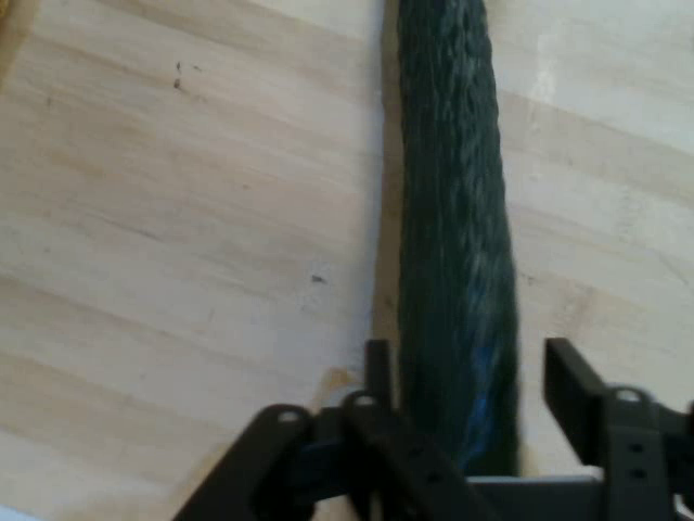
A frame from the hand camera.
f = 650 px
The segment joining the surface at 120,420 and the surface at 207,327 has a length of 4 centimetres.
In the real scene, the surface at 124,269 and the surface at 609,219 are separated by 19 centimetres, point to point.
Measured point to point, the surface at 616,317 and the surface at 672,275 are 3 centimetres apart.
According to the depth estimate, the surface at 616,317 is 25 centimetres from the camera.
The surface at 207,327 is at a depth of 24 centimetres.
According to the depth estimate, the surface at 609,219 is 26 centimetres from the camera.
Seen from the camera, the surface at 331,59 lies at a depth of 27 centimetres.
